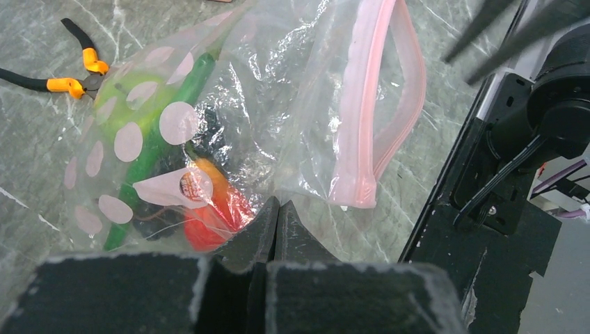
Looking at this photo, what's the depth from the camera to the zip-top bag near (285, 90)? approx. 175 mm
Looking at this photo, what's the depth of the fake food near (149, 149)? approx. 194 mm
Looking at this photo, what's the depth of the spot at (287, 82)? approx. 175 mm
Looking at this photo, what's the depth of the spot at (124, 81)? approx. 239 mm
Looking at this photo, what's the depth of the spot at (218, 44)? approx. 198 mm
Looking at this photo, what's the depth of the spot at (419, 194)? approx. 319 mm
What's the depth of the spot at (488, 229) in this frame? approx. 306 mm
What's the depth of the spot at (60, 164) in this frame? approx. 304 mm
